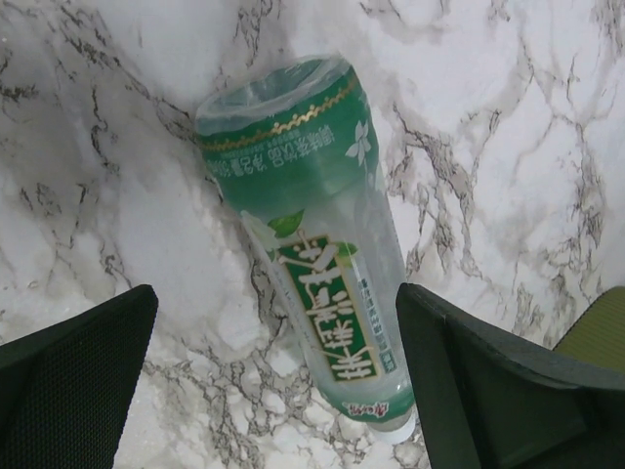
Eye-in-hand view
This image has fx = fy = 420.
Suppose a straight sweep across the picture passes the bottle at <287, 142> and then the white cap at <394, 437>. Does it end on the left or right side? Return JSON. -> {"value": "right"}
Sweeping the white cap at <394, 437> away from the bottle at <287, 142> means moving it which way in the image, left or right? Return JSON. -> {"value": "right"}
